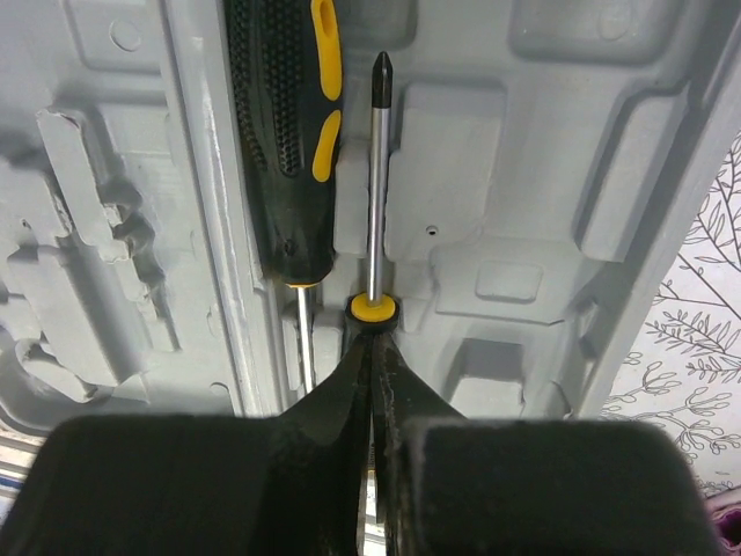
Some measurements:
Straight-line range from the fingertips to the screwdriver at [284, 41]: 9.1 centimetres.
